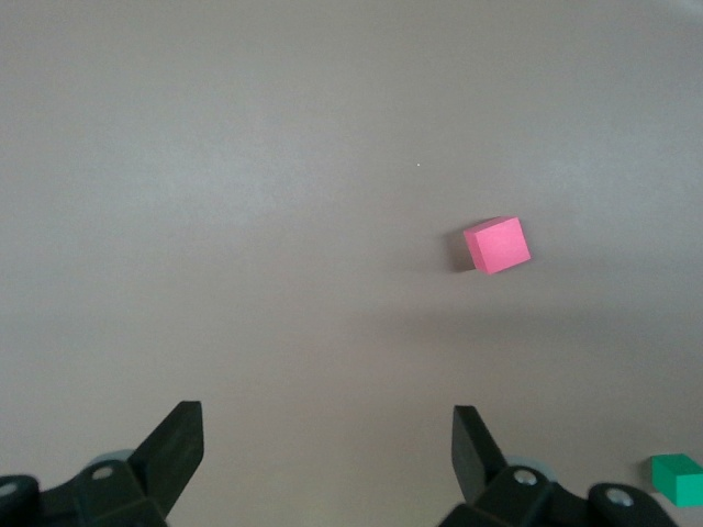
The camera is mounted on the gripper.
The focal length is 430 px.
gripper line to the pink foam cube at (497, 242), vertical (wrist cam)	up by 62mm
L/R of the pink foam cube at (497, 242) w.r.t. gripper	right
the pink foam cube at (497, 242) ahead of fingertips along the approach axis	399mm
